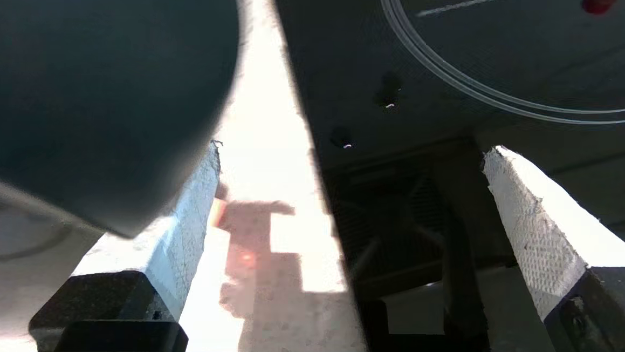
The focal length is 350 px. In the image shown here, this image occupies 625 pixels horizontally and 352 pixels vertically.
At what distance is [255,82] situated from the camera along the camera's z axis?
17.9 centimetres

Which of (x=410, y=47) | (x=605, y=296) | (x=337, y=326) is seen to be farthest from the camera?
(x=410, y=47)

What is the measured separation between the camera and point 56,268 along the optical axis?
0.522ft

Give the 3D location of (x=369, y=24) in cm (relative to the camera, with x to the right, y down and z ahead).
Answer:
(3.1, -8.2, 18.9)

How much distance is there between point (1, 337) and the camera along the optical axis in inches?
5.76

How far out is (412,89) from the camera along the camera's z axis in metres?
0.172

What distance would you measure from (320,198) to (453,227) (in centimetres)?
5.7

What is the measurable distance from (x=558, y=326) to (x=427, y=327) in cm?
5.8

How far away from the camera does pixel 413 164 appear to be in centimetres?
15.5

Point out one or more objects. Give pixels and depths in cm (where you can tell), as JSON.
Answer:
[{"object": "off-white speckled stone worktop", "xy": [262, 110], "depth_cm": 17.4}, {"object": "black glass induction hob", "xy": [462, 57]}, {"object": "glossy black cylindrical kettle", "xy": [96, 83]}]

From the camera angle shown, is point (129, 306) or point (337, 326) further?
point (337, 326)

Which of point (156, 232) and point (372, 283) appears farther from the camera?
point (372, 283)

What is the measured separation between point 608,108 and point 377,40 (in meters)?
0.117

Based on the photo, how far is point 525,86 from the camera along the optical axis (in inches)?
6.67

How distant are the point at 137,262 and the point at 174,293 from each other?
0.016 m

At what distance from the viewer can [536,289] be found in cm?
8.8

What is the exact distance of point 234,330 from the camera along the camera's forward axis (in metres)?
0.138

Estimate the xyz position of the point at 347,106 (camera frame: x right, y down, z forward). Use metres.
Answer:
(0.017, -0.034, 0.170)
